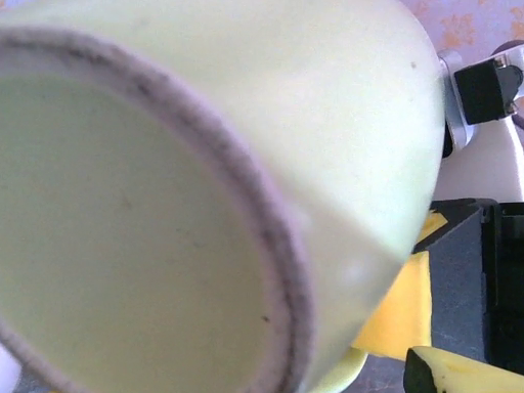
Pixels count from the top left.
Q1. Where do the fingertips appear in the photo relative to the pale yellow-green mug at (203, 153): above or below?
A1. below

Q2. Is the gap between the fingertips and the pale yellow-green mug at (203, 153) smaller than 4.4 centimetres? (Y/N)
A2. N

